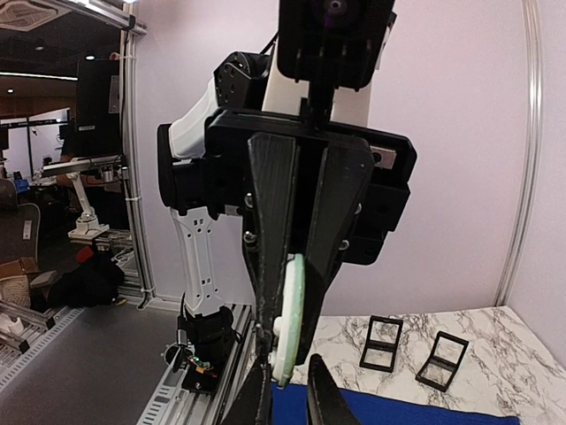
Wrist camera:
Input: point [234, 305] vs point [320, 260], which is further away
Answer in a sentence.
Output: It's point [234, 305].
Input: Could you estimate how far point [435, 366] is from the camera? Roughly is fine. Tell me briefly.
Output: 51 cm from the camera.
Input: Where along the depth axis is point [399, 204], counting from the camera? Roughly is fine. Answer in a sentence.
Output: I'd estimate 14 cm.
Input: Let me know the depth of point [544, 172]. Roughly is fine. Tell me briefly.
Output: 56 cm from the camera.
